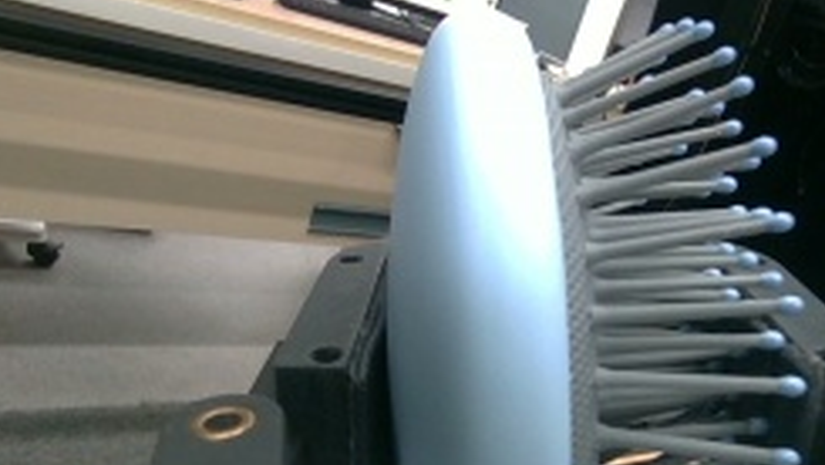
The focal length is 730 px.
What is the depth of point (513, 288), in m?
0.072
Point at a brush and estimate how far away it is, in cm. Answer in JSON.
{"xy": [543, 220], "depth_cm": 7.5}
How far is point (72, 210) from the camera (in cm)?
123.4
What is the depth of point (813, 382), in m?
0.079
